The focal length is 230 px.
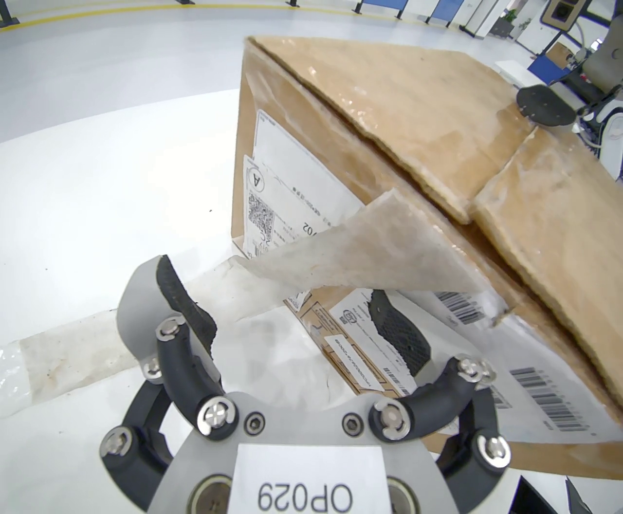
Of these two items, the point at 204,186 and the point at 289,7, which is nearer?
the point at 204,186

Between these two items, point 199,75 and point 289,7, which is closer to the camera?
point 199,75

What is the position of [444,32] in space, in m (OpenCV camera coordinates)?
(2.993, -4.867, 4.478)

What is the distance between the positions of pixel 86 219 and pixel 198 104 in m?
0.463

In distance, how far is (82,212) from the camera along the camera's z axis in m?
0.427

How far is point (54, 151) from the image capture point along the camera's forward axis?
0.471m

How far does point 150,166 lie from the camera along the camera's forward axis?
1.693 ft

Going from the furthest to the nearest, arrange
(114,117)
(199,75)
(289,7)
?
(289,7) → (199,75) → (114,117)

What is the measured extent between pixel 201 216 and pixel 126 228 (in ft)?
0.458

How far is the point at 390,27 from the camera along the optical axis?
10.763 feet

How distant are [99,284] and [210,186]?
0.291 metres

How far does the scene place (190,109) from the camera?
0.643 metres

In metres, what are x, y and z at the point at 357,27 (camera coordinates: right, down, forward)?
(0.709, -3.057, 2.829)

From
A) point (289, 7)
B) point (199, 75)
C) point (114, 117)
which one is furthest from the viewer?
point (289, 7)

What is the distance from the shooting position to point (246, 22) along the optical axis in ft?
6.689

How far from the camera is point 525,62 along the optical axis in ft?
17.148

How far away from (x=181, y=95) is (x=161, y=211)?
4.286 ft

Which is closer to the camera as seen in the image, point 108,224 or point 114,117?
point 108,224

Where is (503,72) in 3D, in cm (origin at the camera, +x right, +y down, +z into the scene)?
(129.9, -123.4, 136.6)

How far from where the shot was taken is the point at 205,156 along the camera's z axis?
566 mm

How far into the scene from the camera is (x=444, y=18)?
4533 mm

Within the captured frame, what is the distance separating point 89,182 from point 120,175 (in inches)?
2.35

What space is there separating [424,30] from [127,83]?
5.255 m
